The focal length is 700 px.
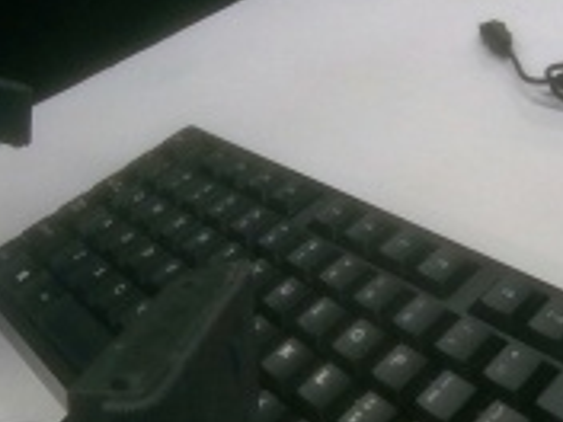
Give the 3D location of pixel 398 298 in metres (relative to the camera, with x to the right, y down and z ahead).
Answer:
(0.039, 0.029, 0.229)

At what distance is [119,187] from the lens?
35.1cm

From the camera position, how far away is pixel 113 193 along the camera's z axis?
348mm

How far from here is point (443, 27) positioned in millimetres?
444

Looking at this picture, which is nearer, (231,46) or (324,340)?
(324,340)

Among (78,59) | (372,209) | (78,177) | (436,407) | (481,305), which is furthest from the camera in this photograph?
(78,59)

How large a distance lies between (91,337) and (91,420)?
209mm

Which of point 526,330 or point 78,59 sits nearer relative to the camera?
point 526,330

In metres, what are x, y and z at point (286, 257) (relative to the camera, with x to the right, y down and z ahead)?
(0.003, 0.018, 0.264)

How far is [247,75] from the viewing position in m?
0.464

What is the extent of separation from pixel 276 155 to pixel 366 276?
0.471 ft

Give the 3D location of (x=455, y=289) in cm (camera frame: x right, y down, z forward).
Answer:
(5.9, 2.6, 22.7)

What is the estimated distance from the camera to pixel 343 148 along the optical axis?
360 mm

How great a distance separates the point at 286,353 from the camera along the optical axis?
227 mm

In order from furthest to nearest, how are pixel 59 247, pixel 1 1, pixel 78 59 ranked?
1. pixel 78 59
2. pixel 1 1
3. pixel 59 247

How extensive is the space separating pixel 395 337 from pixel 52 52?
0.450 metres

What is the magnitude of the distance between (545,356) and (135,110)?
1.106 ft

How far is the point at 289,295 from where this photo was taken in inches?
9.73

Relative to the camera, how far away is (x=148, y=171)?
13.97 inches

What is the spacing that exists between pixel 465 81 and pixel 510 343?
214mm

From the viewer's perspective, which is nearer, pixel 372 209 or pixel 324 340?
pixel 324 340

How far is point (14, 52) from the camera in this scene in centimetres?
57.0
